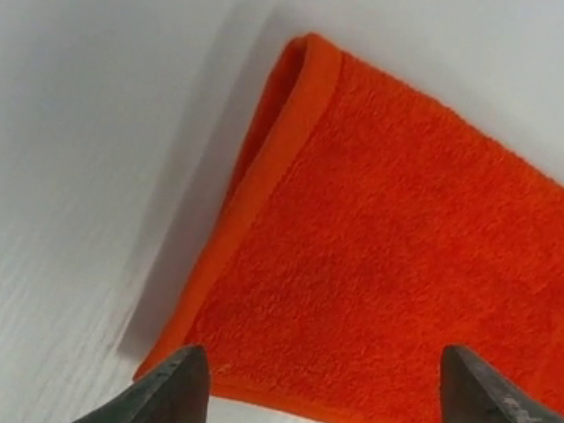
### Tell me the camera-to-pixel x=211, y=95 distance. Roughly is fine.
8 in.

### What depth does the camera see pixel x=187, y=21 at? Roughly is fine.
8 in.

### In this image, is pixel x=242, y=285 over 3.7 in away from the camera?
Yes.

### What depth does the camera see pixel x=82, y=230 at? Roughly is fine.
8 in.

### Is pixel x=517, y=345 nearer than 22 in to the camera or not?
Yes.

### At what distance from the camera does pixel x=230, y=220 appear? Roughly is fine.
8 in.

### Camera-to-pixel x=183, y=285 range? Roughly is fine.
9 in.

